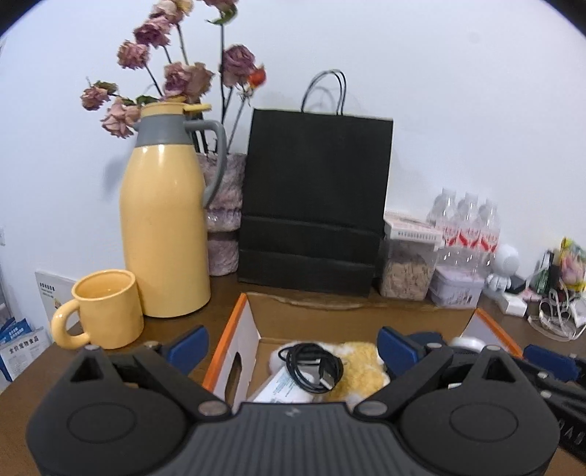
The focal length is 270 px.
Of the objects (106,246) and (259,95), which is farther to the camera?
(106,246)

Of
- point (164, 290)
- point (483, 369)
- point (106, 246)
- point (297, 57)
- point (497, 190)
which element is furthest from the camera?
point (106, 246)

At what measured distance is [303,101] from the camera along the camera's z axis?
475 mm

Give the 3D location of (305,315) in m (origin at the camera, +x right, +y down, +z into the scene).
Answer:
(0.013, 0.063, 0.331)

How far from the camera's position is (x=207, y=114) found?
1.695 ft

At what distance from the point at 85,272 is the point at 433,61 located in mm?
1153

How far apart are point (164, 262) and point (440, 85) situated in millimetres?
650

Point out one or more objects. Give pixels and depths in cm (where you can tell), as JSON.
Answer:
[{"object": "coiled black cable", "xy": [311, 366]}, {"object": "white packet", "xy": [282, 385], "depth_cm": 19.7}, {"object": "yellow plush toy", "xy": [363, 363], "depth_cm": 22.8}, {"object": "yellow thermos", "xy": [161, 227], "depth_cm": 33.2}]

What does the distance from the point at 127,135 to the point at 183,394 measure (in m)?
0.457

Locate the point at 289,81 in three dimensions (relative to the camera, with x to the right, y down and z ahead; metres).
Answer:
(-0.011, -0.388, 0.485)

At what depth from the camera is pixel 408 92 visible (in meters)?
0.464

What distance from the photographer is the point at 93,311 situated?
26.1 cm

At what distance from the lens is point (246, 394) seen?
0.256 metres

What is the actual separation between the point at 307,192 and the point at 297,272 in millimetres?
146

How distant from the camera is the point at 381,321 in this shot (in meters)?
0.329

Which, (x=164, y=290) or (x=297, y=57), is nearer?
(x=164, y=290)

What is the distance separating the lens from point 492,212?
0.498 m

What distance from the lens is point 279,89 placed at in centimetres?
49.4
